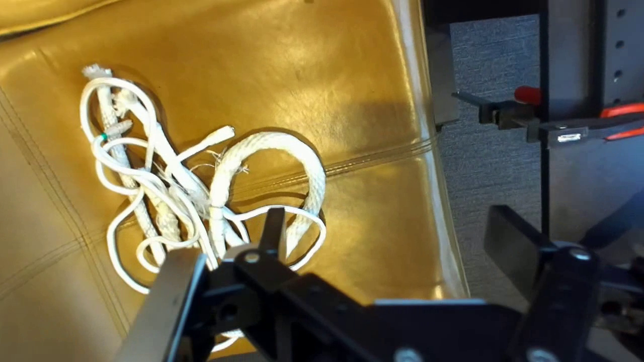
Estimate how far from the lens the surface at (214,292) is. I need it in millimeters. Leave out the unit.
105
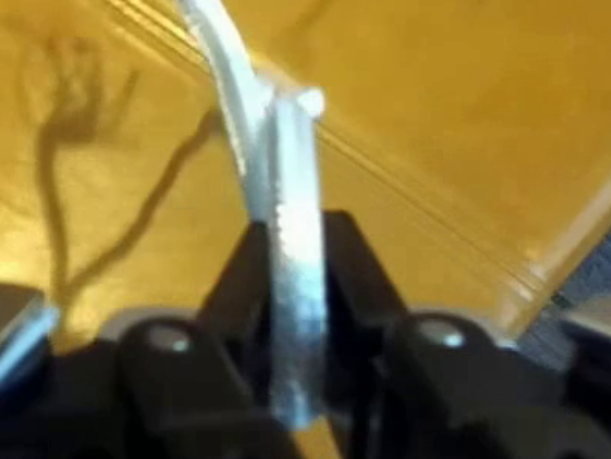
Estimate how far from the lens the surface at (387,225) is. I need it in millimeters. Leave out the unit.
572
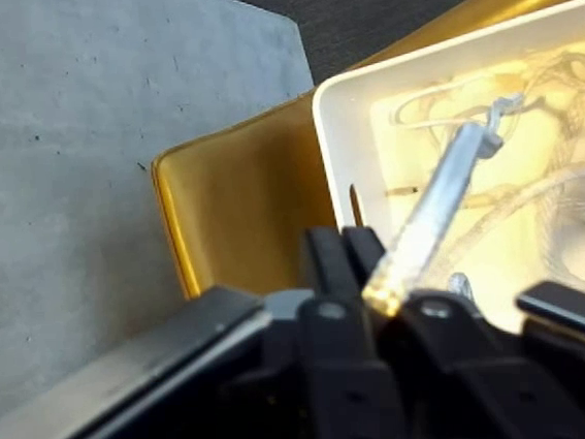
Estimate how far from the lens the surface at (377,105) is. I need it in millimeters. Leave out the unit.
825
